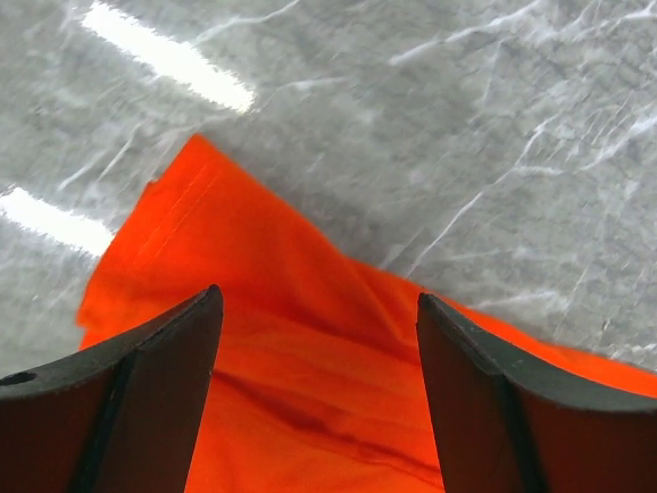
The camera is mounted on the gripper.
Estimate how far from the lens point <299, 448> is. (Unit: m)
0.223 meters
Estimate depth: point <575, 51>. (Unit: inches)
8.5 inches
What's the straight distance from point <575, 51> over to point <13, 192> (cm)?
26.2 centimeters
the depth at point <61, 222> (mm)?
183 millimeters
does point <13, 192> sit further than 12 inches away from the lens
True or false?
false
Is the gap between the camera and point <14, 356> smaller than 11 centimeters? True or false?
false
